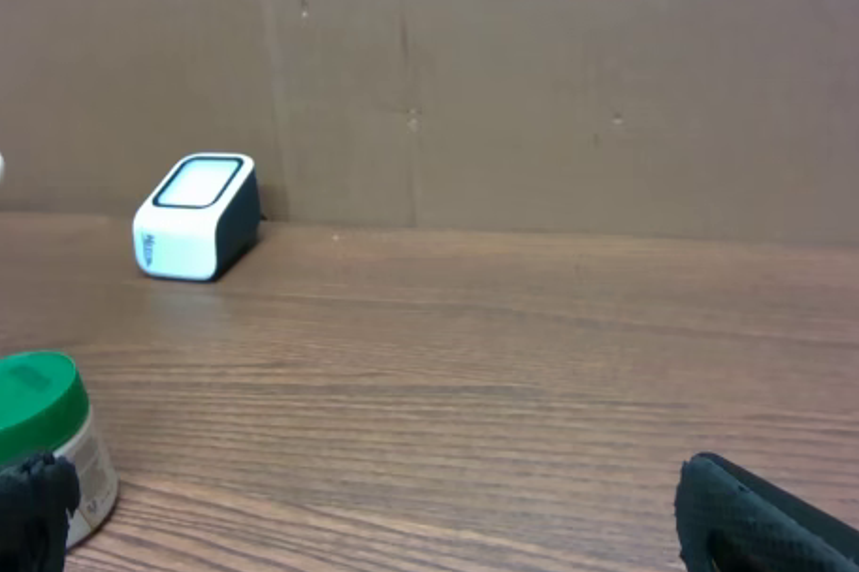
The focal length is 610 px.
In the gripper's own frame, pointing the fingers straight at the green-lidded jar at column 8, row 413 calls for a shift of 17.4 centimeters to the left and 10.9 centimeters down.
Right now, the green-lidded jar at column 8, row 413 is 25.5 centimeters from the gripper tips.
